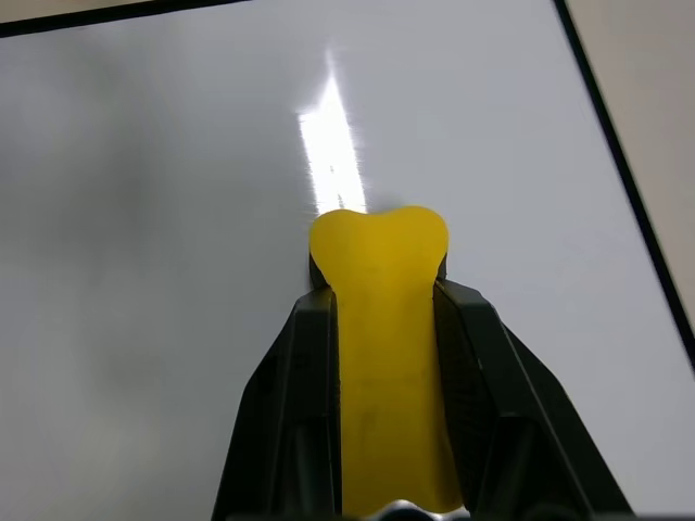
**Need depth of pixel (108,368) from the camera. Answer in a sentence.**
Seen from the camera, pixel (108,368) lies at a depth of 111mm.

**Need depth of the yellow eraser near (381,346) from the camera. Answer in a sentence.**
Seen from the camera, the yellow eraser near (381,346) lies at a depth of 88mm.

**Need depth of pixel (93,138) from the camera. Answer in a sentence.**
Seen from the camera, pixel (93,138) lies at a depth of 122mm.

**Need depth of pixel (123,459) from the camera. Answer in a sentence.**
Seen from the camera, pixel (123,459) lies at a depth of 108mm.

